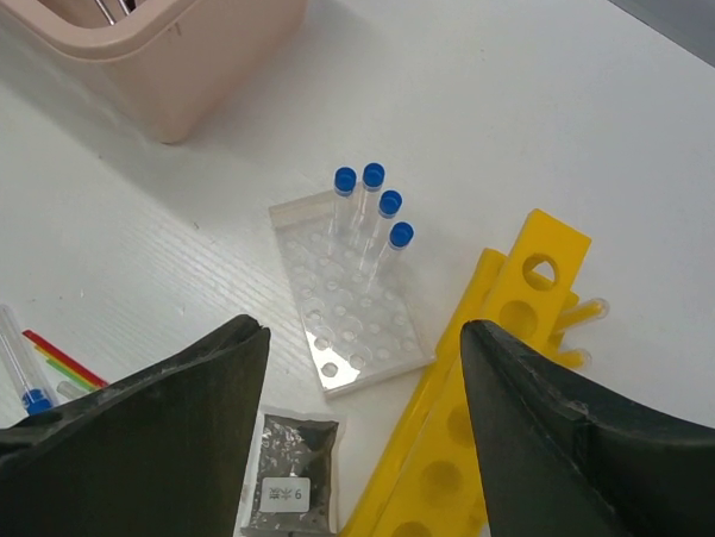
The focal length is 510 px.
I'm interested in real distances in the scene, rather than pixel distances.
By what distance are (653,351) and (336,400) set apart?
23.8cm

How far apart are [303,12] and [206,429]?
39.7 centimetres

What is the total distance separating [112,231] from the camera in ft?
1.211

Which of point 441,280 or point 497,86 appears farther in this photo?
point 497,86

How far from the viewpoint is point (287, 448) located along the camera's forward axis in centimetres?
33.4

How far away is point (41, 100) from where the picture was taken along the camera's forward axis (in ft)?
1.288

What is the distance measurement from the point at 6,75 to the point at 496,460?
0.456 metres

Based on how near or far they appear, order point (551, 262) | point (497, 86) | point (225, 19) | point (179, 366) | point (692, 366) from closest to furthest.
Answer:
point (179, 366) < point (551, 262) < point (225, 19) < point (692, 366) < point (497, 86)

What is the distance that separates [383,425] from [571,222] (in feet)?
0.702

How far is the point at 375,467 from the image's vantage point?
339 millimetres

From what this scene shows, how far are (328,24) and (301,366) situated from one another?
0.935 feet

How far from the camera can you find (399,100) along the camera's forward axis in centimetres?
41.7

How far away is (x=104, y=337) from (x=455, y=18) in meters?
0.382

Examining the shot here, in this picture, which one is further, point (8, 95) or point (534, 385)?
point (8, 95)

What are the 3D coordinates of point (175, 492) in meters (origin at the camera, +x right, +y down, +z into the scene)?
(-0.029, 0.036, 0.084)

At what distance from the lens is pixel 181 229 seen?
374 mm

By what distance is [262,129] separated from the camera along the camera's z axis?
401 millimetres

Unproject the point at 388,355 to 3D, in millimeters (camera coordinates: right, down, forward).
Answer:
(22, 60, 358)

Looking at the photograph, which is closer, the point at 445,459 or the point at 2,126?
the point at 445,459

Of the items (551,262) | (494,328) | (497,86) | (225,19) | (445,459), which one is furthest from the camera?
(497,86)

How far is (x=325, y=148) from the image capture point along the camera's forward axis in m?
0.400

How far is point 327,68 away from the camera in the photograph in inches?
16.55

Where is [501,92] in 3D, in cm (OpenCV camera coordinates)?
(12.2, -14.9, 42.7)
